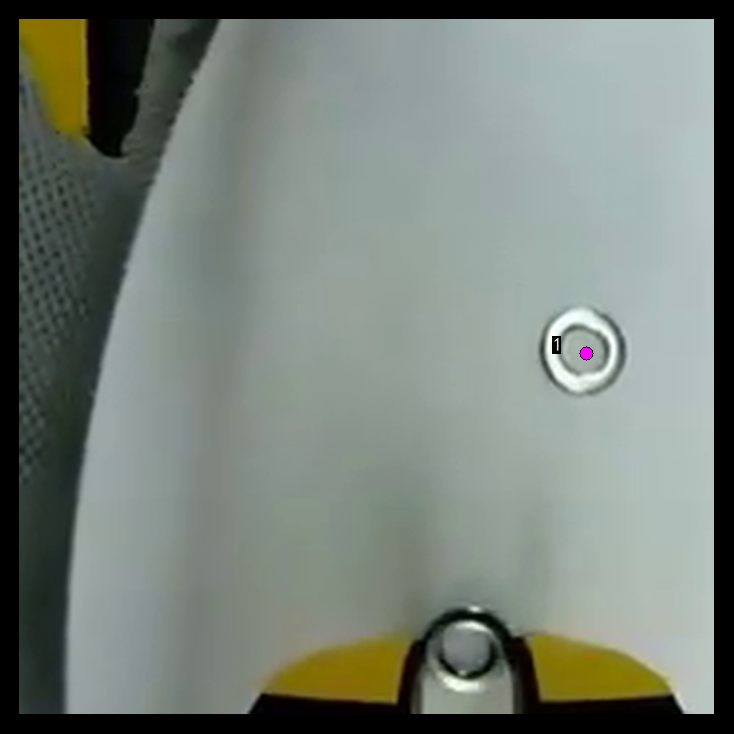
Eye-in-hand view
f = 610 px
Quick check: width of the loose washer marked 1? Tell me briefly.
About 2.0cm.
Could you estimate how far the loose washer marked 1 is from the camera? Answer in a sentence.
The depth is 13.5cm.
